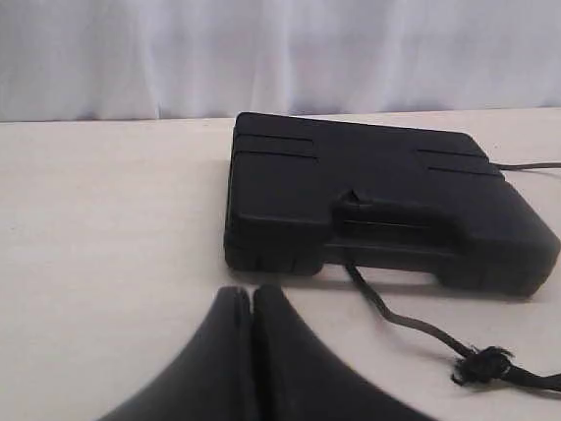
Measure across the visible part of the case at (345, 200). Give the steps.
Real size ≈ 25.7 cm
Edges: (228, 190), (539, 218)
Size in pixels = √((539 - 228)² + (218 - 190)²) = 312 px
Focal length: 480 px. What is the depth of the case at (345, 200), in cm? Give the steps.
Distance from the camera = focal length × real size / size in pixels = 480 × 25.7 / 312 = 39.5 cm
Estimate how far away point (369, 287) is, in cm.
39.9
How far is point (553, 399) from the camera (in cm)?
32.5
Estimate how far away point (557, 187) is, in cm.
58.0
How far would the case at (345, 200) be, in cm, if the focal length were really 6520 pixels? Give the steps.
Distance from the camera = focal length × real size / size in pixels = 6520 × 25.7 / 312 = 537.1 cm
